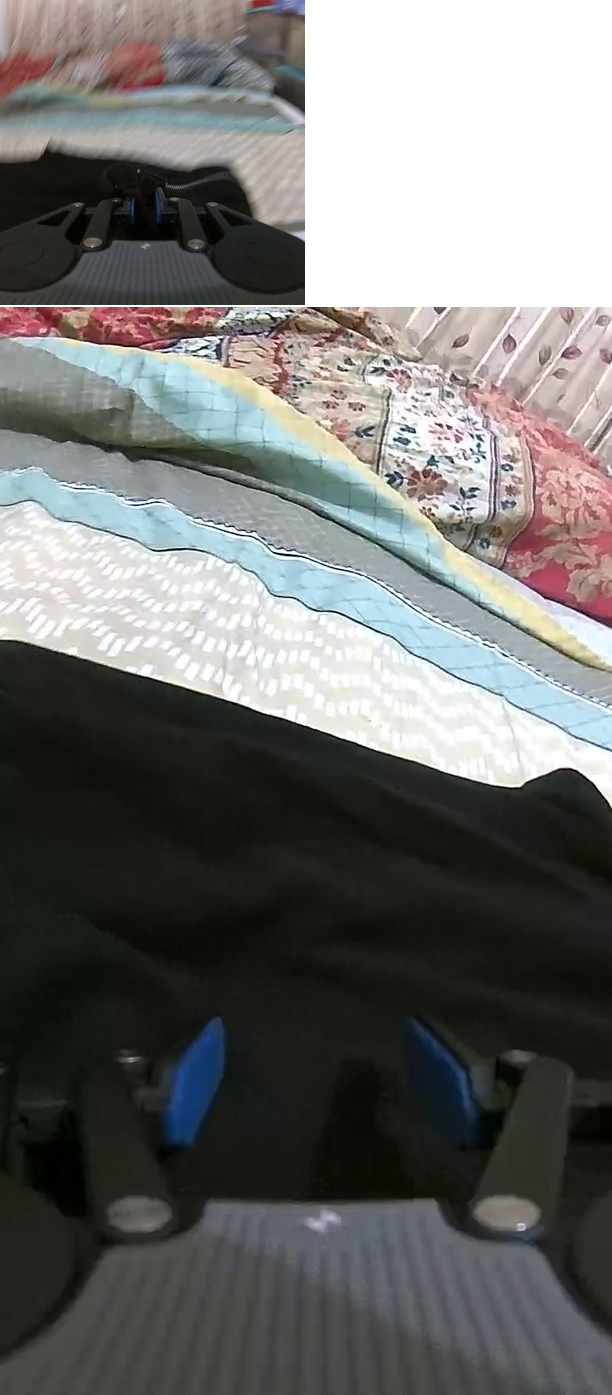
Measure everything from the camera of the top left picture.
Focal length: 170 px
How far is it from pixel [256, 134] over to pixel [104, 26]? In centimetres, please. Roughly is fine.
Close to 126 cm.
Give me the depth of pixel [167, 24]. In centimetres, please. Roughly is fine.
Maybe 104 cm.
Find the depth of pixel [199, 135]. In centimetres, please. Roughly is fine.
Roughly 41 cm from the viewpoint.
